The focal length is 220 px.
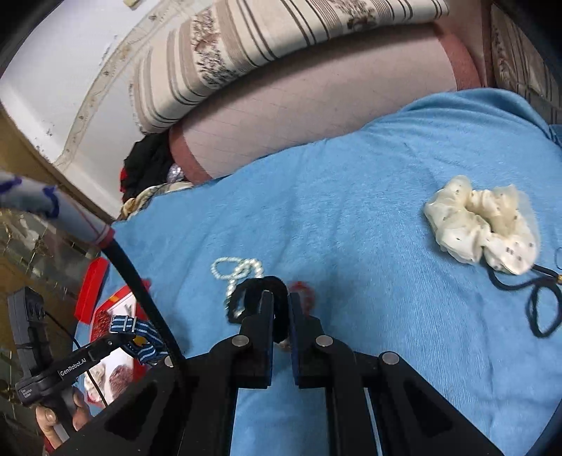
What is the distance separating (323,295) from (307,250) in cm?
5.7

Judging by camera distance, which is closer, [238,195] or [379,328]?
[379,328]

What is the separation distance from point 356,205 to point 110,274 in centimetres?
70.9

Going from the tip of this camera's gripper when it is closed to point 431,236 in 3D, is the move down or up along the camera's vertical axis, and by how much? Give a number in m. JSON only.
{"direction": "up", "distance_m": 0.043}

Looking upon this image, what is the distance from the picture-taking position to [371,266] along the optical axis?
0.196 m

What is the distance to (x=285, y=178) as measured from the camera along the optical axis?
0.343 meters

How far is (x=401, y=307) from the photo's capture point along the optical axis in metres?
0.161

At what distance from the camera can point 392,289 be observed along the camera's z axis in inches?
6.85

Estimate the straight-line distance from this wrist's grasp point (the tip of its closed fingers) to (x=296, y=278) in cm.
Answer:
10.2

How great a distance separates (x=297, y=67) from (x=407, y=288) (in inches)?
15.59

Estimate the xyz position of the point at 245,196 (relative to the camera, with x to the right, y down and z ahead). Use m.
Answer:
(-0.055, -0.080, 0.369)

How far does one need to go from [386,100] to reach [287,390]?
0.477 meters

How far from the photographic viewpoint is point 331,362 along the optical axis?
6.4cm

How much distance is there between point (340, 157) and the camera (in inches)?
12.17

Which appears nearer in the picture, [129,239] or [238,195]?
[238,195]

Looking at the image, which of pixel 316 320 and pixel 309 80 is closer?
pixel 316 320

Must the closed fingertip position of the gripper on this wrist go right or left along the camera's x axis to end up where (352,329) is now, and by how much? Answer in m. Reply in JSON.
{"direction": "right", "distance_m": 0.067}

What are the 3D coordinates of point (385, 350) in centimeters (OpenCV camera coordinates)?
(9.1, 9.1, 14.9)

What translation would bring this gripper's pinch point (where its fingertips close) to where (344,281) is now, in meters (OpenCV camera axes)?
(0.065, 0.001, 0.073)

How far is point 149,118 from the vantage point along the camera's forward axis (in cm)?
36.4

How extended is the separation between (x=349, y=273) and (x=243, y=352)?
0.156m

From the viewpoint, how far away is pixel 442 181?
19.2 centimetres

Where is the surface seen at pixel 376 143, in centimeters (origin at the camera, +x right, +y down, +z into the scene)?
(15.5, -15.5, 28.6)

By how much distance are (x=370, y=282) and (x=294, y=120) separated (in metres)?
0.341

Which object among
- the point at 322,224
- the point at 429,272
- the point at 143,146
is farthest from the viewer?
the point at 143,146

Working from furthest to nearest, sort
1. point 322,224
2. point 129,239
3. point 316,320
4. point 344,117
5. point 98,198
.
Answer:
1. point 98,198
2. point 129,239
3. point 344,117
4. point 322,224
5. point 316,320

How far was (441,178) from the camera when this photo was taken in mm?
194
